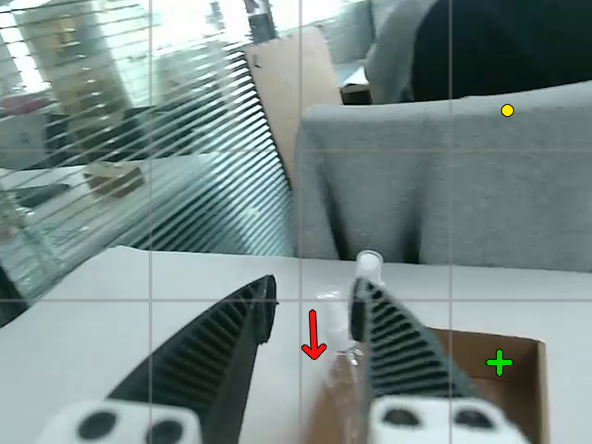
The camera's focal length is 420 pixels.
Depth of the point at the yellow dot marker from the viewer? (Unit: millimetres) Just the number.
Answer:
410
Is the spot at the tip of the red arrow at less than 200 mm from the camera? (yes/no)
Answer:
no
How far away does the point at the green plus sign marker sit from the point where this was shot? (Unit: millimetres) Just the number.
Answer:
352
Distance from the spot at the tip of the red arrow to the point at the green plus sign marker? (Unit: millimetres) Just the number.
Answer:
177
